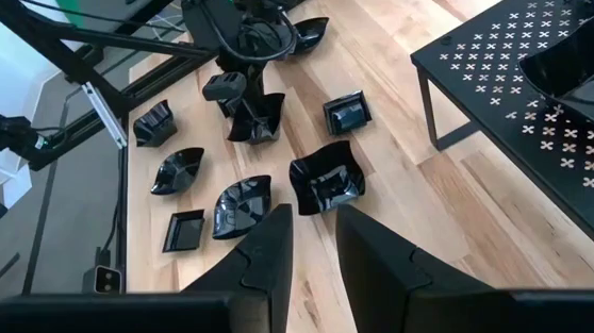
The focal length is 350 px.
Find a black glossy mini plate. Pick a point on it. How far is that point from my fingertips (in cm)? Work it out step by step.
Where the fingertips would meet: pixel (319, 216), depth ≈ 10.9 cm
Black glossy mini plate: pixel (183, 237), depth ≈ 50.1 cm
Ahead = object depth − fingertip depth = 50.1 − 10.9 = 39.2 cm
Right of the fingertips ≈ -16.0 cm
Down from the fingertips ≈ 9.8 cm
Distance = √(ahead² + right² + down²) = √(39.2² + (-16.0)² + 9.8²) = 43.5 cm
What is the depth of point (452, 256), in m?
0.349
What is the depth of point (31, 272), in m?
2.044
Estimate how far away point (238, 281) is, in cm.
6.0
